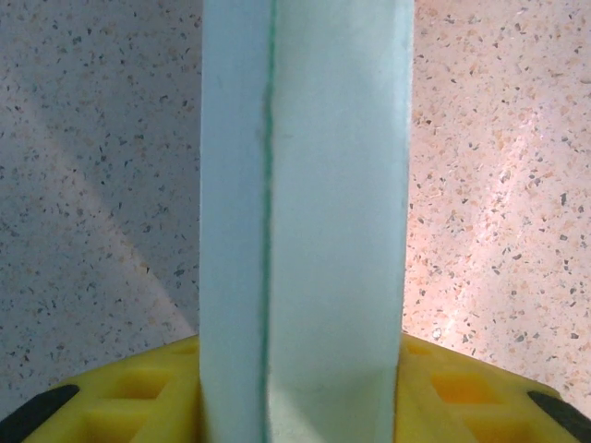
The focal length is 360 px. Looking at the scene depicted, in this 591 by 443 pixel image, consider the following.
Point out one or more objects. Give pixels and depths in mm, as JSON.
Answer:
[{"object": "box", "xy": [314, 203], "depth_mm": 65}]

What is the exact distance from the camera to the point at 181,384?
6.5 cm

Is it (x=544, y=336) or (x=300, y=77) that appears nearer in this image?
(x=300, y=77)

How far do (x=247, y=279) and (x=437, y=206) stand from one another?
0.130 metres

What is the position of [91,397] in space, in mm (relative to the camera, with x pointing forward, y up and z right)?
(60, -30, -35)

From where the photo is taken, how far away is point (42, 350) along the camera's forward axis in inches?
7.09

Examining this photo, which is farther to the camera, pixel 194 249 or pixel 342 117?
pixel 194 249

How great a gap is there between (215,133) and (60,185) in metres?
0.151

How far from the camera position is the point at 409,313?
0.171 metres

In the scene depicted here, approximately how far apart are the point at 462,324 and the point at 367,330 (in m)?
0.125

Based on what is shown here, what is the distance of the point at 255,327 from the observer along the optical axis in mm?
64

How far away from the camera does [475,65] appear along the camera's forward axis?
0.166 meters

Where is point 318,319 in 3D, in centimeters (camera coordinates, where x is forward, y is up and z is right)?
(6.5, -1.8, 0.4)

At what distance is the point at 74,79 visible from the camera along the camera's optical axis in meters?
0.174

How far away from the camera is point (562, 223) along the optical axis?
0.166 meters

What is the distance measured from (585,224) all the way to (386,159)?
154 millimetres

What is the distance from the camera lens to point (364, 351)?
67 millimetres
